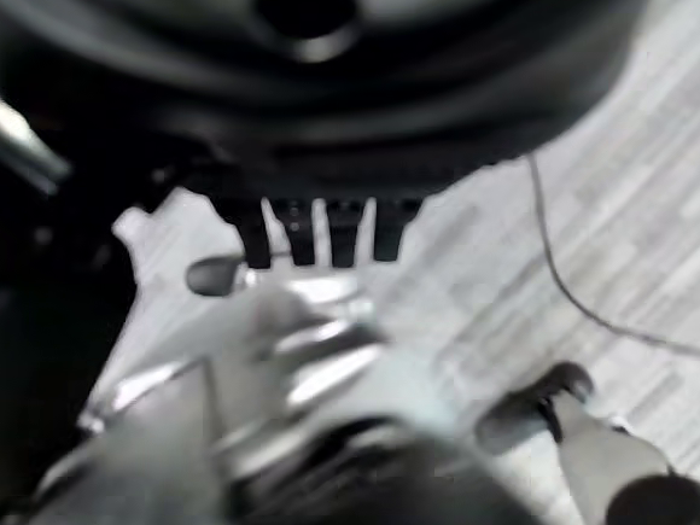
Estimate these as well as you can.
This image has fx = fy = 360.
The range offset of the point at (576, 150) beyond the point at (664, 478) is thirty-two centimetres.
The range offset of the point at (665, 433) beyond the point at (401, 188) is fifty-five centimetres.
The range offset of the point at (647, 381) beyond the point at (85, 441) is fifty-two centimetres.
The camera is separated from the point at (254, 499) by ten centimetres.
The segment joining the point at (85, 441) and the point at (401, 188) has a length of eleven centimetres.
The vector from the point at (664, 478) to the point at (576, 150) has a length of fifty centimetres.
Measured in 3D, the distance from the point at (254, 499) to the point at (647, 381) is seventy-five centimetres.
